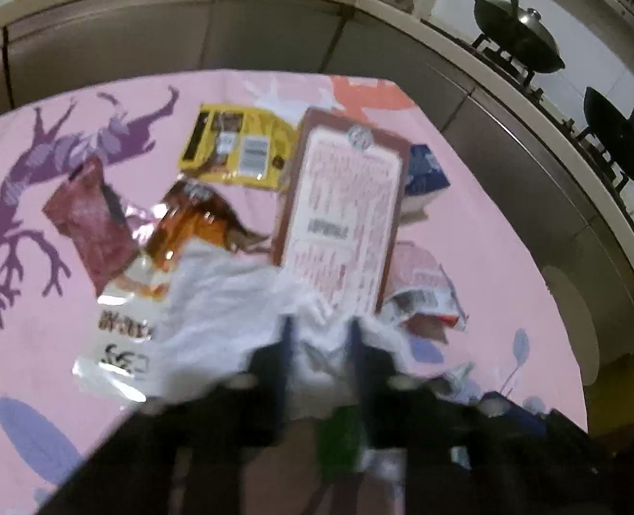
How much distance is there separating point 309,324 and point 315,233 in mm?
40

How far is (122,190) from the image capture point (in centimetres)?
16.3

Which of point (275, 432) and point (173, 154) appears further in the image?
point (173, 154)

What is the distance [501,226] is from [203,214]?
313 mm

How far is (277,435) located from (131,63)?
0.575 metres

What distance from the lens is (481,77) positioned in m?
0.449

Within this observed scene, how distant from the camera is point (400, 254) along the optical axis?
17.6cm

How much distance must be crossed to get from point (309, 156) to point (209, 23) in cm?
51.5

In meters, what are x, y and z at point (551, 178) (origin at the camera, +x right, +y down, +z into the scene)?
(0.478, -0.160, 0.448)

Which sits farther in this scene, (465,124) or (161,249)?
(465,124)

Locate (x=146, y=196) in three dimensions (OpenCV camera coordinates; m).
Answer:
(-0.112, -0.040, 0.168)

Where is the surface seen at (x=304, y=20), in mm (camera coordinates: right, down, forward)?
(-32, -551, 528)

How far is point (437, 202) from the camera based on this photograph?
10.74 inches

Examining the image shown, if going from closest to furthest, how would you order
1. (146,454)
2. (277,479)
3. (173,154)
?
1. (146,454)
2. (277,479)
3. (173,154)

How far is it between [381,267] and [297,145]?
7.1 cm

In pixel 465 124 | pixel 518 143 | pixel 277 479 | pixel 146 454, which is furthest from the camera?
pixel 465 124

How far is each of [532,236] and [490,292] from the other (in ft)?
1.421

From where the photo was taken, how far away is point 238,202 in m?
0.190

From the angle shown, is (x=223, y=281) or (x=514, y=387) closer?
(x=223, y=281)

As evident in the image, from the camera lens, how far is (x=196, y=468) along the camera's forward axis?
0.048 metres

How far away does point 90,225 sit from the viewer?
0.414 ft

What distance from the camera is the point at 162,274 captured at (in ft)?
0.445

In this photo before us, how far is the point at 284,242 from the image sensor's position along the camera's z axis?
0.129 meters
